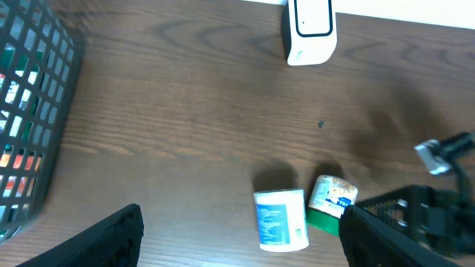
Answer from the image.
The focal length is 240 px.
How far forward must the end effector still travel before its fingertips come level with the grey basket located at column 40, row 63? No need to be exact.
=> Something like 28 cm.
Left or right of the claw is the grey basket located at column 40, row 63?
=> Left, no doubt.
